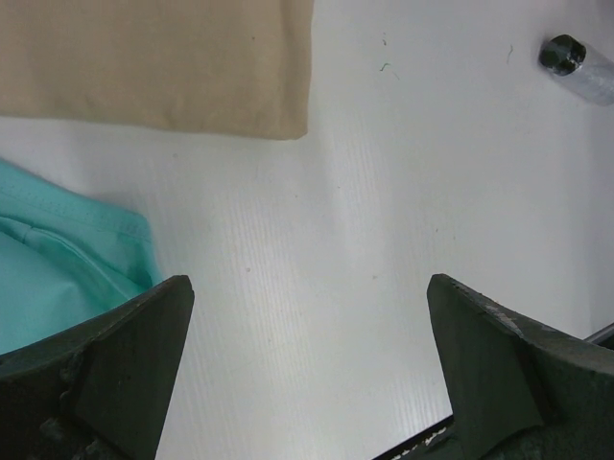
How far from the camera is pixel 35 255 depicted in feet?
0.689

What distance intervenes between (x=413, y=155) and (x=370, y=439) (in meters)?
0.232

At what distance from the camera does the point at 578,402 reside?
65 millimetres

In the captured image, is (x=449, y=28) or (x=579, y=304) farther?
(x=579, y=304)

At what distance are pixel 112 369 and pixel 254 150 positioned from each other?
19.9cm

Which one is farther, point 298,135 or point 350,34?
point 350,34

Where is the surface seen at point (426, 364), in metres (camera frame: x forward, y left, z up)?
(0.352, -0.102, -0.116)

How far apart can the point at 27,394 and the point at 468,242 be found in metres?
0.348

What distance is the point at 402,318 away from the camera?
0.336 m

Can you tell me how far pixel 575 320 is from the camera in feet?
1.430

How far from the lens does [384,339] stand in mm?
330

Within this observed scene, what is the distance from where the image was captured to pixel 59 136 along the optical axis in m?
0.225

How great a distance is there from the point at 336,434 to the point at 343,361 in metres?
0.059

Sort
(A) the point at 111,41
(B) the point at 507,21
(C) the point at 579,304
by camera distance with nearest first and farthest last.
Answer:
(A) the point at 111,41 < (B) the point at 507,21 < (C) the point at 579,304

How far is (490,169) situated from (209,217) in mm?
248

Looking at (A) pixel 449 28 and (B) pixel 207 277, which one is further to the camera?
(A) pixel 449 28

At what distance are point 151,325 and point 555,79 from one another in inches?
16.68

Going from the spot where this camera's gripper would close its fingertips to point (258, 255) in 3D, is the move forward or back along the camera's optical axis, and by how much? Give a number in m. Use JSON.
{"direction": "forward", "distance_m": 0.130}

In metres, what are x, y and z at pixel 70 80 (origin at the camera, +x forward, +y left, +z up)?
(0.210, 0.119, 0.076)

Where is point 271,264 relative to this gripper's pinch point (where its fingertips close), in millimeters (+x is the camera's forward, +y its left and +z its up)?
(134, 25, -5)

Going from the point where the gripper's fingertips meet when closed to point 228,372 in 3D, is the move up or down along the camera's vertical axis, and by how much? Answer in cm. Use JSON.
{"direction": "down", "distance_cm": 7.6}

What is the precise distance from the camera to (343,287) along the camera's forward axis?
0.310 m

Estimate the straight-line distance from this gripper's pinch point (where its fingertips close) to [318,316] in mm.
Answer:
160

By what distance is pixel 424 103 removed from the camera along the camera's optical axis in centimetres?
32.5

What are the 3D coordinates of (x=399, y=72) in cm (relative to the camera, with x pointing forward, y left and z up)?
(31.2, -7.0, 11.9)

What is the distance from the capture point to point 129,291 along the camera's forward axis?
0.235 m

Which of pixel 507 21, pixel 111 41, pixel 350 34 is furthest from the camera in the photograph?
pixel 507 21
